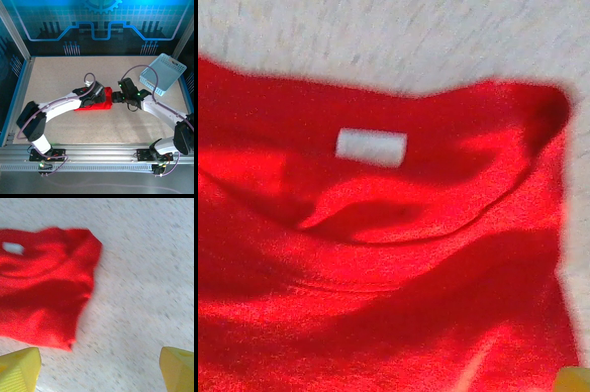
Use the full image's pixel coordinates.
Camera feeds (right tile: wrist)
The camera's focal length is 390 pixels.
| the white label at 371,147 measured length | 0.026 m |
